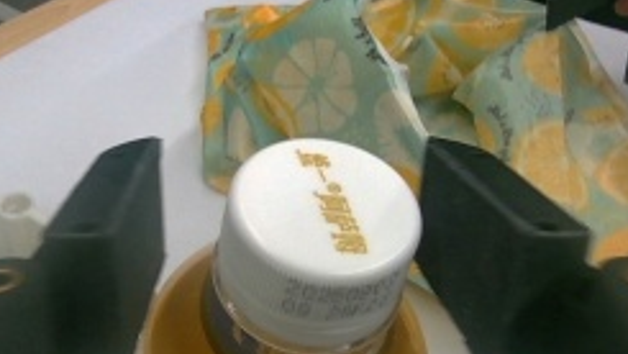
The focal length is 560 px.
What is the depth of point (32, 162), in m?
0.326
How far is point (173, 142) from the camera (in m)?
0.347
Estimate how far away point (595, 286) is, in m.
0.071
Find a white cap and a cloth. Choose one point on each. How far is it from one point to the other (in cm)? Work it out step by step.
White cap: pixel (316, 242), depth ≈ 7.7 cm
Cloth: pixel (429, 55), depth ≈ 34.9 cm
Difference across the image ≈ 13.9 cm
Depth difference = 34.9 - 7.7 = 27.2 cm
Distance = sqrt(difference across the image^2 + depth difference^2) = sqrt(13.9^2 + 27.2^2) = 30.5 cm
